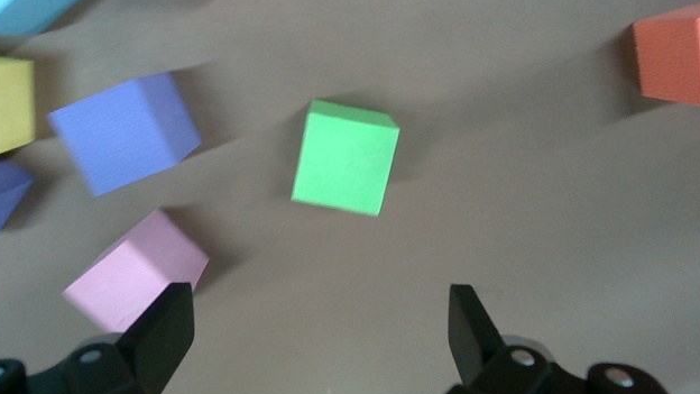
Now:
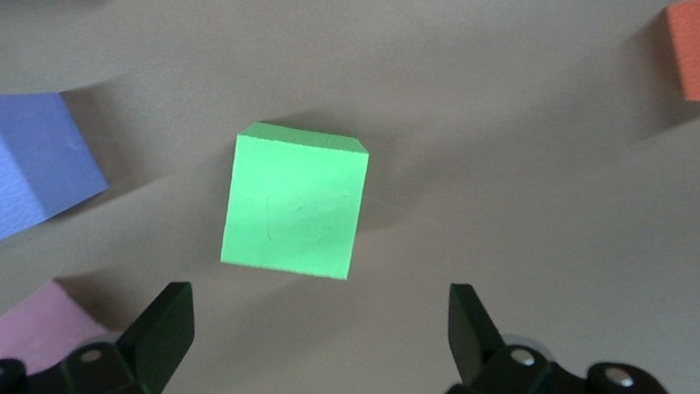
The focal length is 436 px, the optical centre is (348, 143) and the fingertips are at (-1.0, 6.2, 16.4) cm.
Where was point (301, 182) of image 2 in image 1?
[351, 147]
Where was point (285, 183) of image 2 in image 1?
[340, 147]
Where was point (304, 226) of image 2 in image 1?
[351, 177]
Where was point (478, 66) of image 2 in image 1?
[482, 63]
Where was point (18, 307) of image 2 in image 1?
[139, 225]
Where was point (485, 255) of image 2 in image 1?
[479, 206]
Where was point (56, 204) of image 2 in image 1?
[179, 155]
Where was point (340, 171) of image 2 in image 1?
[378, 140]
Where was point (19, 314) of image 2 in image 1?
[140, 231]
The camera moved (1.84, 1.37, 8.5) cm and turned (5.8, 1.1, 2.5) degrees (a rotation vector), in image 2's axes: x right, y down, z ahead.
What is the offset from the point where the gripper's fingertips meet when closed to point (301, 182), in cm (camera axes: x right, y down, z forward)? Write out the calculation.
In image 1: (351, 147)
Lens distortion: small
Corrected for the turn = (351, 147) rotated by (-5.8, -1.1, -2.5) degrees = (344, 191)
Disparity in x = 344 - 301 = 43 px
Pixels from centre = 344 - 348 = -4 px
Depth = (focal length × move right - pixels from centre × move ahead) / disparity = (436 × 1.84 - (-4) × 8.5) / 43 = (802.24 - (-34)) / 43 = 836.24 / 43 = 19.4 cm
Right of the camera = (x - centre x) × depth / focal length = (301 - 348) × 19.4 / 436 = -2.1 cm
Down from the camera = (y - centre y) × depth / focal length = (182 - 143) × 19.4 / 436 = 1.7 cm
Offset = (right, down, depth) - fingertips = (-2.1, 1.7, 19.4) - (-1.0, 6.2, 16.4) = (-1.1, -4.5, 3.0) cm
Would closing now pinch that exact spot? no
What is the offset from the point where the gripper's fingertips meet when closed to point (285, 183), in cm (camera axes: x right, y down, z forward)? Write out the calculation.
In image 1: (340, 147)
Lens distortion: small
Corrected for the turn = (340, 147) rotated by (-5.8, -1.1, -2.5) degrees = (333, 192)
Disparity in x = 333 - 285 = 48 px
Pixels from centre = 333 - 348 = -15 px
Depth = (focal length × move right - pixels from centre × move ahead) / disparity = (436 × 1.84 - (-15) × 8.5) / 48 = (802.24 - (-127.5)) / 48 = 929.74 / 48 = 19.4 cm
Right of the camera = (x - centre x) × depth / focal length = (285 - 348) × 19.4 / 436 = -2.8 cm
Down from the camera = (y - centre y) × depth / focal length = (183 - 143) × 19.4 / 436 = 1.8 cm
Offset = (right, down, depth) - fingertips = (-2.8, 1.8, 19.4) - (-1.0, 6.2, 16.4) = (-1.8, -4.4, 3.0) cm
Would closing now pinch that exact spot? no
